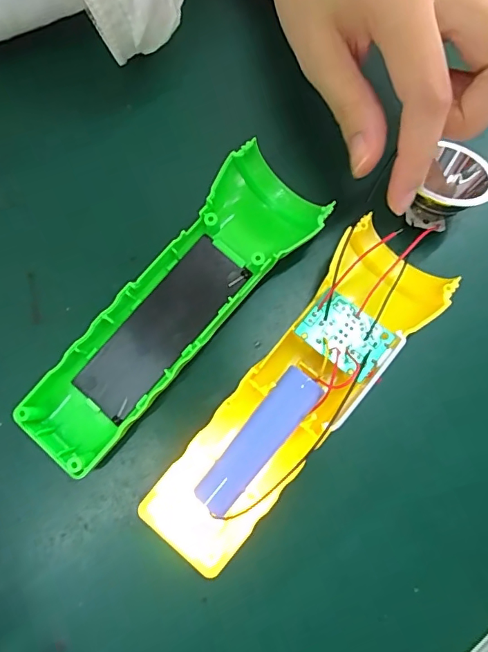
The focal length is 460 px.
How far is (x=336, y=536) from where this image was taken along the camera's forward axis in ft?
0.678

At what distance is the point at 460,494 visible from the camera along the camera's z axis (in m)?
0.214

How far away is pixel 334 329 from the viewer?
0.644 feet

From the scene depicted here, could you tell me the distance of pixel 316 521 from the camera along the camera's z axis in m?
0.208

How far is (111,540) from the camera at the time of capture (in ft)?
0.677

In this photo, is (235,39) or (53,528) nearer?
(53,528)

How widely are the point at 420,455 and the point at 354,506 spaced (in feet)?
0.132

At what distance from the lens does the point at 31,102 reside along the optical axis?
0.247m

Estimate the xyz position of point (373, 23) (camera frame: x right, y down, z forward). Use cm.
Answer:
(4.7, -11.1, 17.0)

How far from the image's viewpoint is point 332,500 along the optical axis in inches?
8.31

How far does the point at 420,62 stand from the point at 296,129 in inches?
3.75

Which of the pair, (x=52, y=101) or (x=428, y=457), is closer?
(x=428, y=457)

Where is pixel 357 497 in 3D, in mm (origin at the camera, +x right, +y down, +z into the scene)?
(52, 78, 212)

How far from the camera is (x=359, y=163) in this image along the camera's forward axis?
7.37 inches

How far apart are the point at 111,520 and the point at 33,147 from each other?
7.49 inches

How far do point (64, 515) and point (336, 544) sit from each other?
12.2 centimetres

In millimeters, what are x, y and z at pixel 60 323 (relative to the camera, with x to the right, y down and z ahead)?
(-89, -1, 225)

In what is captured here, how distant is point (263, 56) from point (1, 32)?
0.128 metres

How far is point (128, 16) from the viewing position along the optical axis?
0.196 meters

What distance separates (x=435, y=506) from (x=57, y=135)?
0.859ft
